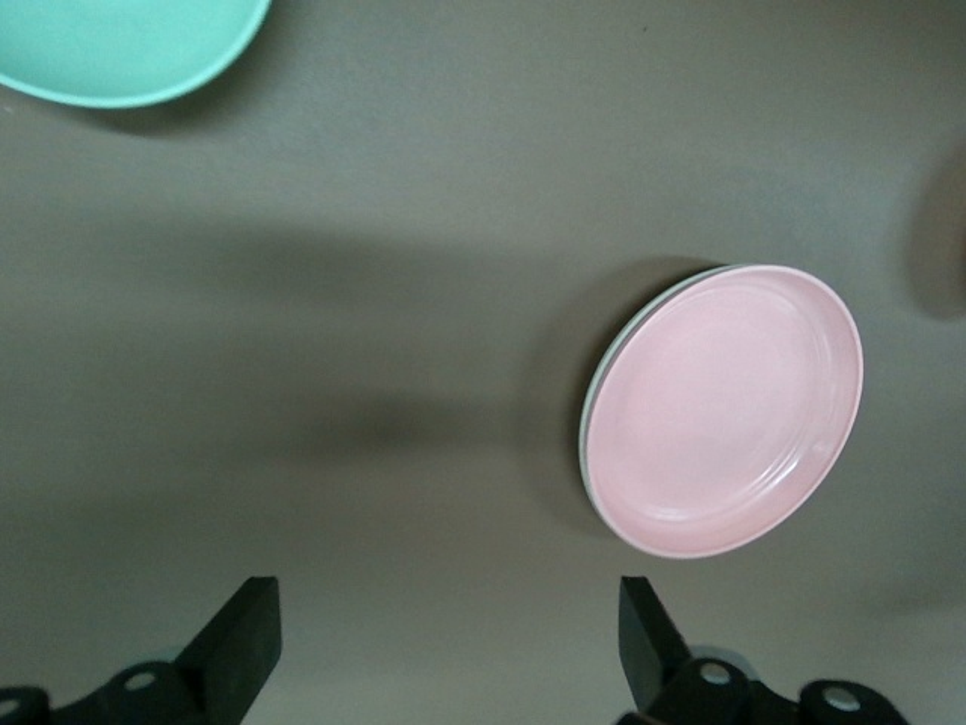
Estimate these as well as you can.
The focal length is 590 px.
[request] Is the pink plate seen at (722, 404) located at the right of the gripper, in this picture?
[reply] Yep
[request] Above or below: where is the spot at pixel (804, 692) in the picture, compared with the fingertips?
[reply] Below
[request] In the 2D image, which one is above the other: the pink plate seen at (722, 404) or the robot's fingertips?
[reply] The pink plate seen at (722, 404)
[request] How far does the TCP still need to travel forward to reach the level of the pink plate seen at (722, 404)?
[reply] Around 22.2cm
